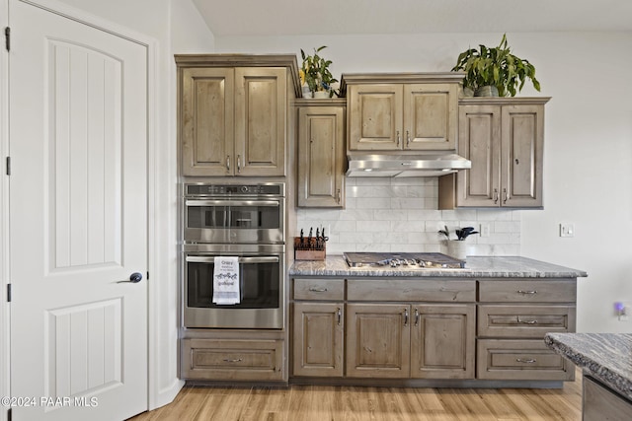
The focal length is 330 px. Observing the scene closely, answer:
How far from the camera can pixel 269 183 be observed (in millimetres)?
2305

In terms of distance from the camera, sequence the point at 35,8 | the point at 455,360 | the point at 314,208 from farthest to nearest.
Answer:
1. the point at 314,208
2. the point at 455,360
3. the point at 35,8

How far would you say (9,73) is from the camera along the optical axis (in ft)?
5.34

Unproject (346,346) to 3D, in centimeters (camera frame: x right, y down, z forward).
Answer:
(22, 98, 235)

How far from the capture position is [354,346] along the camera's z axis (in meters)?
2.35

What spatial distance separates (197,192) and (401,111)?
1676 mm

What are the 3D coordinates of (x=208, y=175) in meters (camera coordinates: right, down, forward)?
(-0.76, -0.25, 2.30)

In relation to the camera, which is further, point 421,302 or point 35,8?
point 421,302

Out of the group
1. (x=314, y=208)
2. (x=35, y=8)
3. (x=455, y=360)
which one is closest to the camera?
(x=35, y=8)

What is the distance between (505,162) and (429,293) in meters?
1.26

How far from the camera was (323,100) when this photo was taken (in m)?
2.70

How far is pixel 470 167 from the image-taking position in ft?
8.14

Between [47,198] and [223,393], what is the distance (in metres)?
1.67

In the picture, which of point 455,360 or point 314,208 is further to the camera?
point 314,208

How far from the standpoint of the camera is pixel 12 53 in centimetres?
163

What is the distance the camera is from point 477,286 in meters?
2.34

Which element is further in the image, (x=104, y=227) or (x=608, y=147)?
(x=608, y=147)

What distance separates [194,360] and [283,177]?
1447mm

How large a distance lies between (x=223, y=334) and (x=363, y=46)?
8.99 feet

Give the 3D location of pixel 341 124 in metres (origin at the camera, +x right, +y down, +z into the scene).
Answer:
(0.21, -0.71, 2.71)

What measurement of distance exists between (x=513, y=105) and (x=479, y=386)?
219cm

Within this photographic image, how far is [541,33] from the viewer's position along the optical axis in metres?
2.96

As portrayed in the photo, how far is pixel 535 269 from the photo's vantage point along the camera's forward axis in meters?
2.38
